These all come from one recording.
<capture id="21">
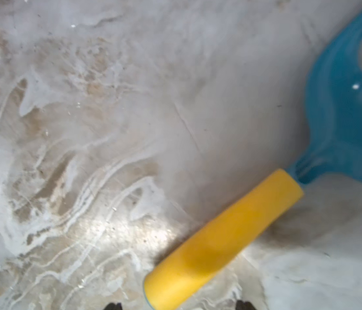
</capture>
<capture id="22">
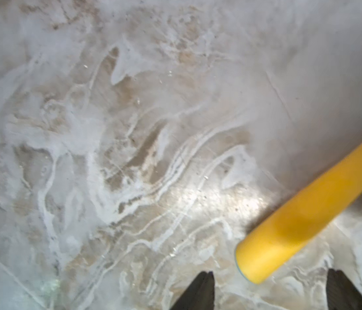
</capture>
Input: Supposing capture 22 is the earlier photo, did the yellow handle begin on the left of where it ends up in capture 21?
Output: no
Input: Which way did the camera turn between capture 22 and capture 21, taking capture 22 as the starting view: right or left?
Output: right
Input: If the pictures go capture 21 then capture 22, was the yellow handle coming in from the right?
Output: no
